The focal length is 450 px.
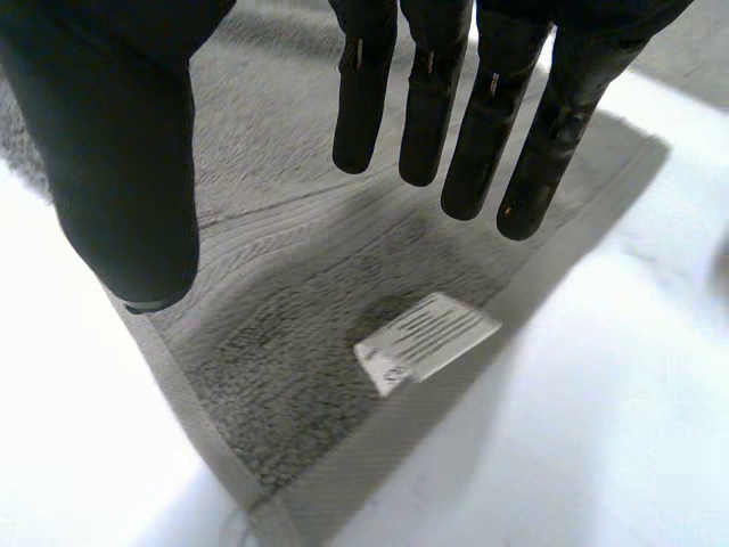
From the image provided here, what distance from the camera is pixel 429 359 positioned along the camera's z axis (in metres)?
0.172

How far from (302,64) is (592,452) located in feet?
0.953

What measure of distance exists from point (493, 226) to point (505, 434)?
0.117m

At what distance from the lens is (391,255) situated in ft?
0.674

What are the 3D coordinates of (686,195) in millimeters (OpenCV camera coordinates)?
(234, -53, 319)

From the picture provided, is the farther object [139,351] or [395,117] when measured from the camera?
[395,117]

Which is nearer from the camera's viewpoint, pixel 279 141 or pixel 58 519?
pixel 58 519

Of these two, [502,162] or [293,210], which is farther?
[502,162]

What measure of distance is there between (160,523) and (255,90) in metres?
0.239

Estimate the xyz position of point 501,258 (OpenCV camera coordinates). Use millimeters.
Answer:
(70, -6, 222)

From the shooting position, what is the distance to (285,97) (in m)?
0.280

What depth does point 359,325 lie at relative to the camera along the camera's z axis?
17.5cm

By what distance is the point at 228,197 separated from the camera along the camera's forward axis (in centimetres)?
20.6

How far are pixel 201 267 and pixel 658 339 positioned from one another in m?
0.208

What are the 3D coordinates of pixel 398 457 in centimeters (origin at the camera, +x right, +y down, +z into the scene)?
(1.2, 6.0, 14.3)

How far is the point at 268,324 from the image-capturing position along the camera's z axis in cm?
16.6

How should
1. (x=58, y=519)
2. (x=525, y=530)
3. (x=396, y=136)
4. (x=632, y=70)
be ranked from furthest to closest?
1. (x=632, y=70)
2. (x=396, y=136)
3. (x=525, y=530)
4. (x=58, y=519)

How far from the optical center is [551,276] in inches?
8.76

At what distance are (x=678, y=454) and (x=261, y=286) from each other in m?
0.172

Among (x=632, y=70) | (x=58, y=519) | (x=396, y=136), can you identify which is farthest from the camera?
(x=632, y=70)

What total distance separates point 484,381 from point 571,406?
36mm

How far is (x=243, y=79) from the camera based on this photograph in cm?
28.3

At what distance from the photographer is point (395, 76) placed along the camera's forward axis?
0.330 metres
